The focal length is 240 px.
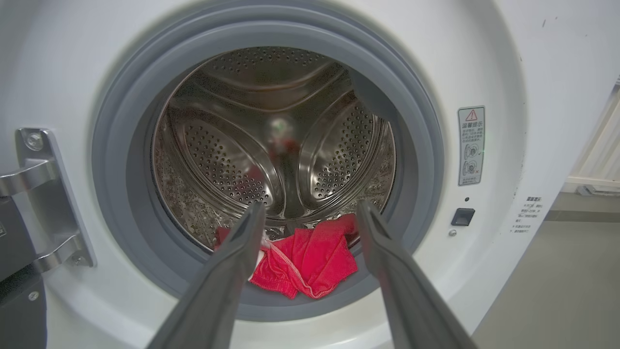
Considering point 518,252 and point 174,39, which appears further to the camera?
point 518,252

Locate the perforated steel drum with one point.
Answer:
[232, 160]

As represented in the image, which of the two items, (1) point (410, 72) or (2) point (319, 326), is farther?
(2) point (319, 326)

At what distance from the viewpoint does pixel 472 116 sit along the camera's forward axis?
20.4 cm

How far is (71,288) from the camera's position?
0.739 feet

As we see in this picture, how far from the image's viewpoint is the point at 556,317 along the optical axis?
0.64m

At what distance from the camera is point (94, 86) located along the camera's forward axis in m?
0.16

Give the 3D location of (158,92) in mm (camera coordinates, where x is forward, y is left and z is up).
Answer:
(168, 111, 56)

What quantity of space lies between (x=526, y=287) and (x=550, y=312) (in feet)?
0.32

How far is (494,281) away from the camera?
277mm

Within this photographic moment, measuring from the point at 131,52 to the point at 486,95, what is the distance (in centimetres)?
27.7

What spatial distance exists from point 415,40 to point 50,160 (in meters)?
0.30

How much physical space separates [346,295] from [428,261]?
10.5 cm

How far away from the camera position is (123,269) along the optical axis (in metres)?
0.23

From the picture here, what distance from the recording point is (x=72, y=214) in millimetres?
199

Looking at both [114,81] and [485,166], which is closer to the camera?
[114,81]

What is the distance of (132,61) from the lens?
15.7 centimetres

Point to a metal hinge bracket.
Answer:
(44, 194)

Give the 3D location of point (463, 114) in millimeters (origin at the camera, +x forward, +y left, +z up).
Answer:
(203, -134, 48)
